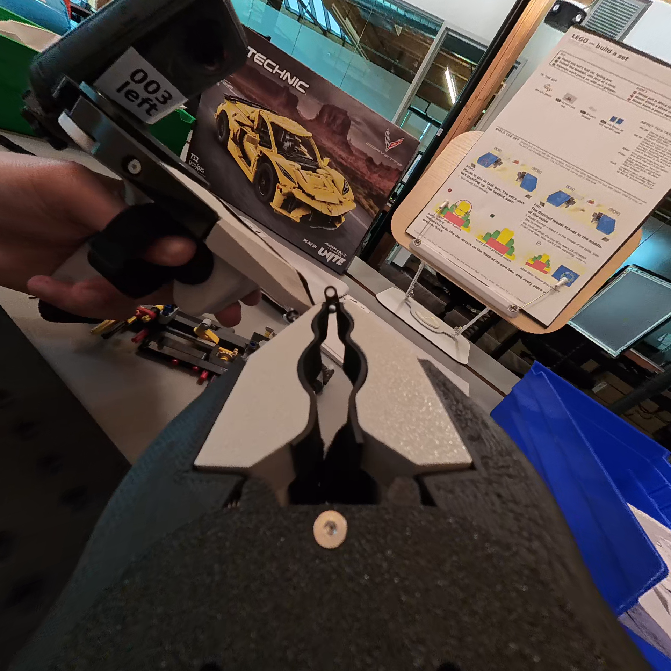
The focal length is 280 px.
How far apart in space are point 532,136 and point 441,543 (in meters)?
0.650

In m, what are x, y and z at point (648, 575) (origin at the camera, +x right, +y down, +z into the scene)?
(0.184, 0.141, 0.165)

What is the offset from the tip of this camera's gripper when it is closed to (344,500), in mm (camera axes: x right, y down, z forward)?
(7, 129, 42)

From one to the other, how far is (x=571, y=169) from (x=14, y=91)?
0.783m

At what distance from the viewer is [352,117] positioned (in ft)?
1.543

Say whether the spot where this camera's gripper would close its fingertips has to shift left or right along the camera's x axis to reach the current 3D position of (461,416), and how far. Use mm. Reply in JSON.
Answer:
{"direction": "right", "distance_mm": 35}

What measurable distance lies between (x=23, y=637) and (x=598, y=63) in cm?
85.7

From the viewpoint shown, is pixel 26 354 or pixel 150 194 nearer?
pixel 150 194

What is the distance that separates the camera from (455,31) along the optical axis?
3.025m

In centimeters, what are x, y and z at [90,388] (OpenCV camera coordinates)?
(-15.7, 3.4, 18.0)

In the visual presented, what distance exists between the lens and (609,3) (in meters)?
2.478

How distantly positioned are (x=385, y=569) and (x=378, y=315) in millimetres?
485

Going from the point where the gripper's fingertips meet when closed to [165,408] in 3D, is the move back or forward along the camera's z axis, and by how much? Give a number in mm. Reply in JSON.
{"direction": "forward", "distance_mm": 42}

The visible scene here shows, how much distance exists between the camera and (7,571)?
10.1 centimetres

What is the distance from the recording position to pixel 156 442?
69 millimetres

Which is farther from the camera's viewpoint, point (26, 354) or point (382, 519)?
point (26, 354)

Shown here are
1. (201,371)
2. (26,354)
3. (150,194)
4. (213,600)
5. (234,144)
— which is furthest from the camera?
(234,144)

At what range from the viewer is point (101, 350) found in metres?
0.204

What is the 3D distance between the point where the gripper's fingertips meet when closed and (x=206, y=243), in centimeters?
7.3

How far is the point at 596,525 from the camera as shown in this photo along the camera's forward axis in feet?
0.684

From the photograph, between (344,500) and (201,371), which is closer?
(344,500)

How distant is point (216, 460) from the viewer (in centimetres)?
6.5

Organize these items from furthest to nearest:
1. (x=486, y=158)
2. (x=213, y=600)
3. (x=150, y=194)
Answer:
(x=486, y=158) > (x=150, y=194) > (x=213, y=600)

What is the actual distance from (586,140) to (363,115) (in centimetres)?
36.5

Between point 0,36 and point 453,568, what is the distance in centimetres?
58.0

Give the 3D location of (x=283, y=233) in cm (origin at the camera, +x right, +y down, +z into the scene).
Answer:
(-10.5, -20.7, 57.4)

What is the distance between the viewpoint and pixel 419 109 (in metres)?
3.657
